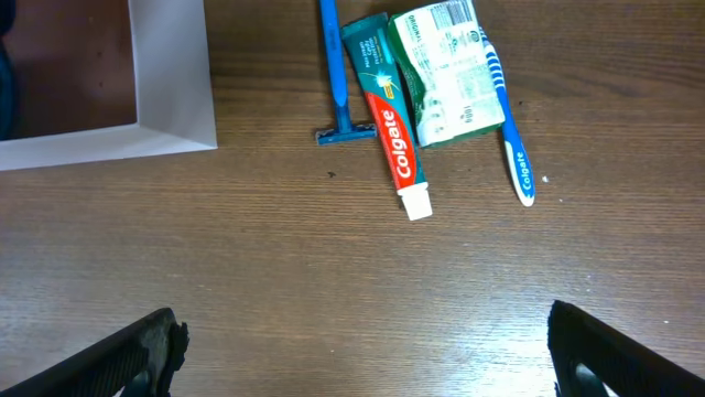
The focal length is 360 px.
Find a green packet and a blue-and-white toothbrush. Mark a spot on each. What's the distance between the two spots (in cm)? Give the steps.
Green packet: pixel (434, 32), depth: about 22.4 cm
Blue-and-white toothbrush: pixel (518, 158), depth: about 24.5 cm
Difference in the image plane: about 9.9 cm
Depth difference = 24.5 - 22.4 = 2.1 cm
Total distance = sqrt(difference in the image plane^2 + depth difference^2) = sqrt(9.9^2 + 2.1^2) = 10.1 cm
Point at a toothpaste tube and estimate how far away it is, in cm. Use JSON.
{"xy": [366, 42], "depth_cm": 24.8}
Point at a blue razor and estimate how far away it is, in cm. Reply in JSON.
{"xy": [348, 132], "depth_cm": 24.8}
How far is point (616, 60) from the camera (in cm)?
25.2
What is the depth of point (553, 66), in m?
0.25
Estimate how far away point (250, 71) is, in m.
0.26
